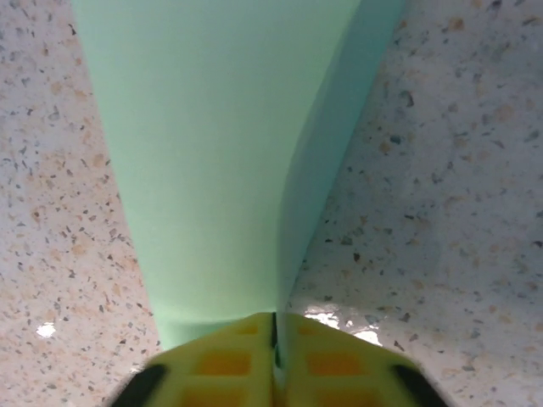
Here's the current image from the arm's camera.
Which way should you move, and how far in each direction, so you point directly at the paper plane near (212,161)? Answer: Left: 2.0 cm and up: 4.0 cm.
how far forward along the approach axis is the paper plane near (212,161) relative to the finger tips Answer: 2.9 cm.
